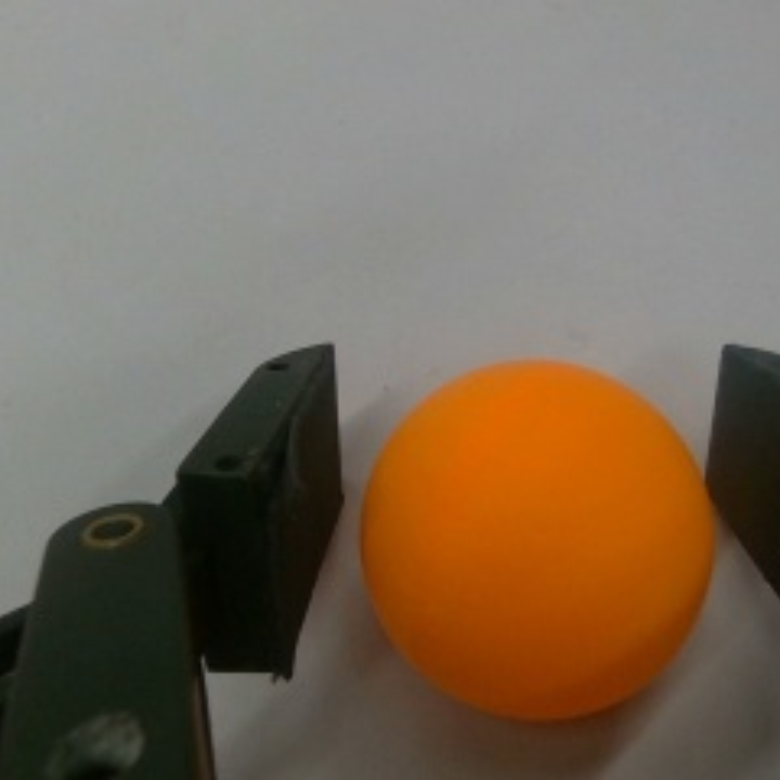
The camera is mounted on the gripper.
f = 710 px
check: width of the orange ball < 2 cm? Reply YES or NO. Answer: NO
